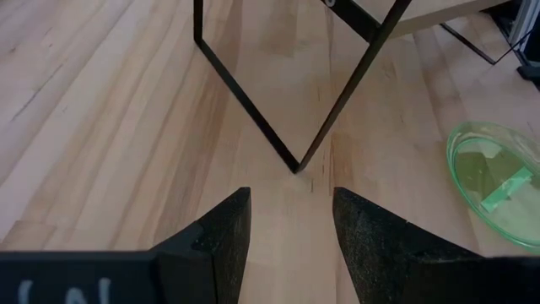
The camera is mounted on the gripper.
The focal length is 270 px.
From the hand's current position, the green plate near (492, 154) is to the right.
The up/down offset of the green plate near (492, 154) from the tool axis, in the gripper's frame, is 2.1 inches down.
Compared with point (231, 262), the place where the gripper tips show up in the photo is higher.
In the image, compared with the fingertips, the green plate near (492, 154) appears higher.
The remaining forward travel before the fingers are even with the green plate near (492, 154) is 8.1 inches.
